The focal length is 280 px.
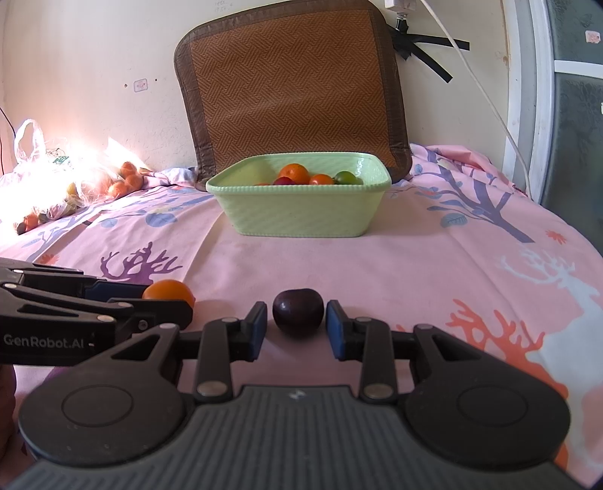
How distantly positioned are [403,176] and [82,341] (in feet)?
1.51

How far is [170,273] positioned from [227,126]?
1.131 feet

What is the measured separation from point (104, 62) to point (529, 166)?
3.032 ft

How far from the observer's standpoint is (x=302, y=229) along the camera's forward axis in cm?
25.3

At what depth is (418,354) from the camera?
0.243 ft

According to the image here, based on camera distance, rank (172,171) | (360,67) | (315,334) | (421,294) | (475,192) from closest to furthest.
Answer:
(315,334), (421,294), (475,192), (360,67), (172,171)

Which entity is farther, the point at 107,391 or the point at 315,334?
the point at 315,334

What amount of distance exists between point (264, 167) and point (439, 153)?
12.85 inches

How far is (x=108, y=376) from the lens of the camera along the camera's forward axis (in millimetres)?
51

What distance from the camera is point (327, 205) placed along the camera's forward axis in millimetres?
232

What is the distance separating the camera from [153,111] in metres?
0.47

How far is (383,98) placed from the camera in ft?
1.38

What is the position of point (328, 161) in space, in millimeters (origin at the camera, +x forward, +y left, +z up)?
(369, -44, 109)

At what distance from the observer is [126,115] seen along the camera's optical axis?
1.550 feet

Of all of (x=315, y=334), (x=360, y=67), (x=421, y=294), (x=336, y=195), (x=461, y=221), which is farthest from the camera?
(x=360, y=67)

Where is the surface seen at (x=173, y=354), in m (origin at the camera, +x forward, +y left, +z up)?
(0.076, 0.037, -0.034)

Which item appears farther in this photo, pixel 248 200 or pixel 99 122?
pixel 99 122

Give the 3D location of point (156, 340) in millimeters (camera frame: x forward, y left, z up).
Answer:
(79, 45, -32)

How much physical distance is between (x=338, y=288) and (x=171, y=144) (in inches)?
18.84

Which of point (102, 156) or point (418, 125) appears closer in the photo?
point (418, 125)

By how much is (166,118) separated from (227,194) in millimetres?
373

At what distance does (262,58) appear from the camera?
40.6 cm

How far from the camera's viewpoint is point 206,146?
1.624ft
